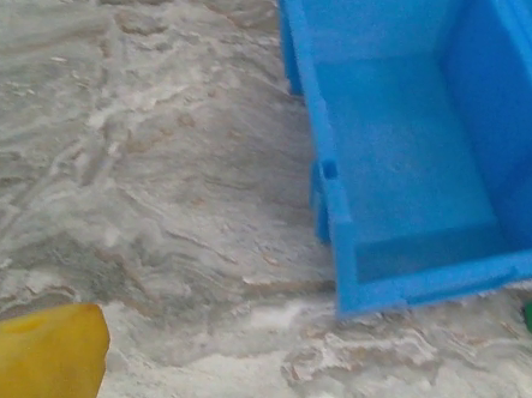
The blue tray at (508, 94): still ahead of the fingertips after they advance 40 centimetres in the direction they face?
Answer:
no
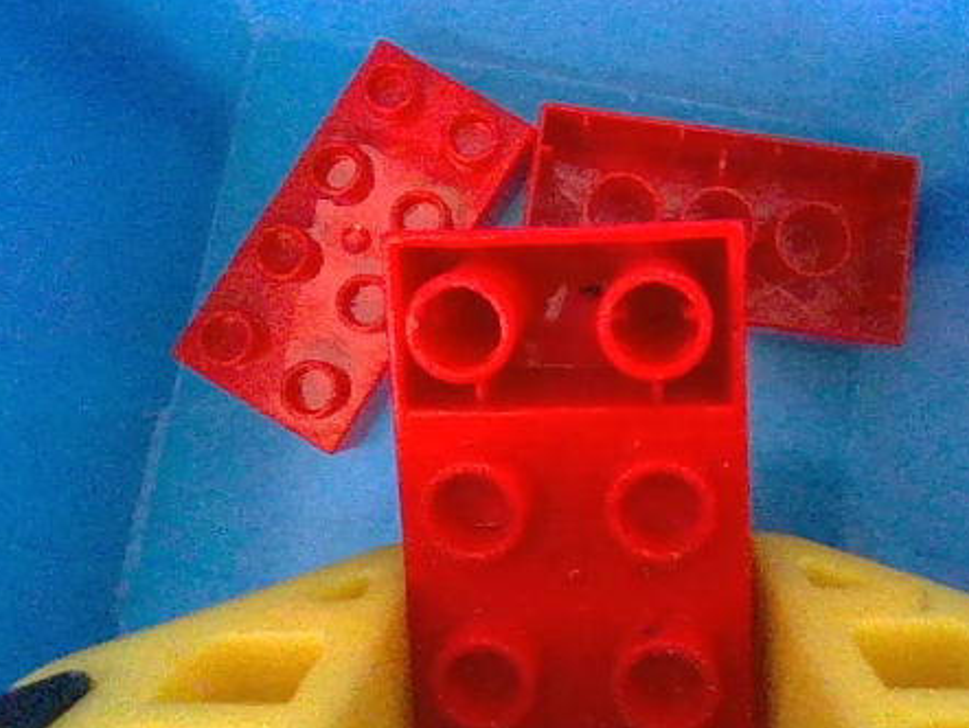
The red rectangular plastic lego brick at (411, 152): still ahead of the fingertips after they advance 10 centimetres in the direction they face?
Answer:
no
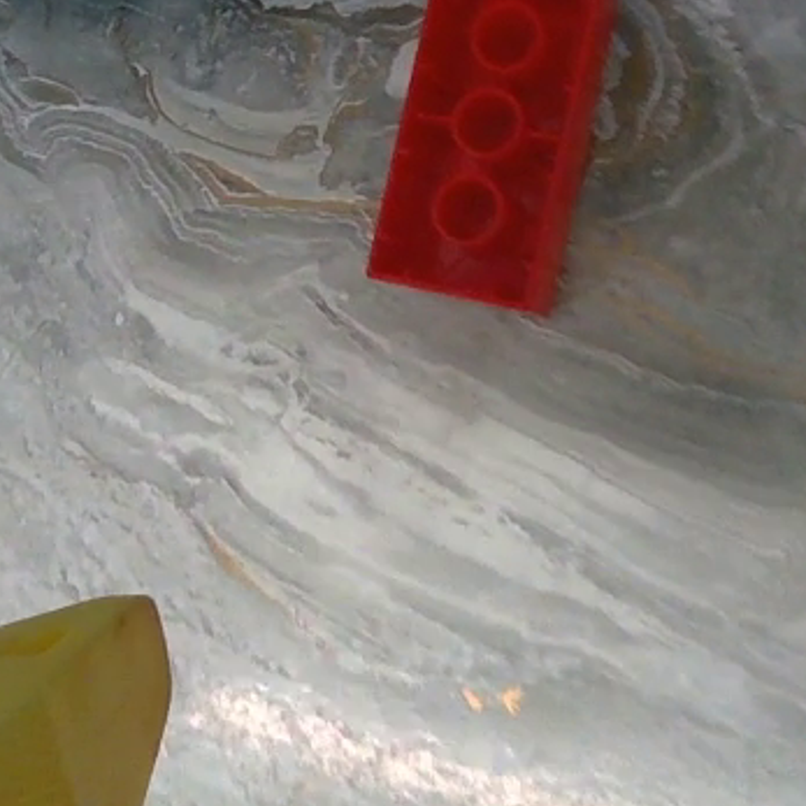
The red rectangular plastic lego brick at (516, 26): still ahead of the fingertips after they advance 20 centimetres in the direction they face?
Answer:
no
